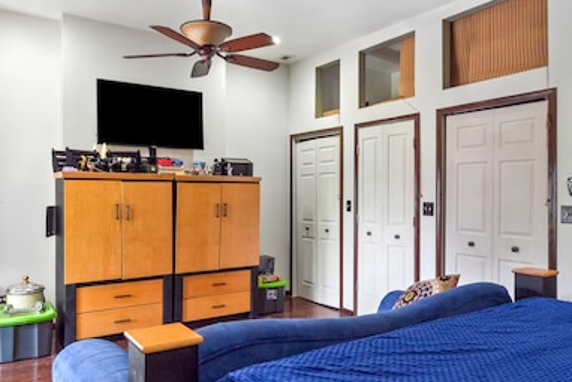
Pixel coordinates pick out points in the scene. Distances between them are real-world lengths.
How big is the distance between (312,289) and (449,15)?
331 centimetres

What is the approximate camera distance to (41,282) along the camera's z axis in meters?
4.29

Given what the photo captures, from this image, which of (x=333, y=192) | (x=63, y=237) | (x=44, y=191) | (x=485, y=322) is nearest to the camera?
(x=485, y=322)

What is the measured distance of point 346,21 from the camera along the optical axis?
14.8 ft

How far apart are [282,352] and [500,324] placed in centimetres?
88

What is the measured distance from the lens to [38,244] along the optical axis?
14.1ft

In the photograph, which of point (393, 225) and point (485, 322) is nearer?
point (485, 322)

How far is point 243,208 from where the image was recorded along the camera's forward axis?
4580 millimetres

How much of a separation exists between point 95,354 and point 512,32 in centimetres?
376

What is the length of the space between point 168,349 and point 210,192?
3.28 meters

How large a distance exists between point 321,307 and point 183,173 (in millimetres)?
2276

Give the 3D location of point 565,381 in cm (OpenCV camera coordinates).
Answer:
(75, 52, 119)

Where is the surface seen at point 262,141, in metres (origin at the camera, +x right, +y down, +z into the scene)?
(-0.29, -0.60, 5.70)

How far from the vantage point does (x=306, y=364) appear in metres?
1.23

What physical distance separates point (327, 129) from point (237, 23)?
1528 mm

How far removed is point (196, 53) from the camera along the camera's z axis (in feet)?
11.4

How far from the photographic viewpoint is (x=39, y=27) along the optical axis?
14.4 feet

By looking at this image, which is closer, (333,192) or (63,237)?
(63,237)

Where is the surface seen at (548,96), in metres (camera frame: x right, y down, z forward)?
(1.92, -0.68, 3.38)

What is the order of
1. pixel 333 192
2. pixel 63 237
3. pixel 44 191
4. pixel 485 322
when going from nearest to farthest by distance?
1. pixel 485 322
2. pixel 63 237
3. pixel 44 191
4. pixel 333 192

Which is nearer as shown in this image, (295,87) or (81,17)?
(81,17)

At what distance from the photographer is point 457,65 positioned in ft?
13.6

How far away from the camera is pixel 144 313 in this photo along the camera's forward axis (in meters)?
3.98
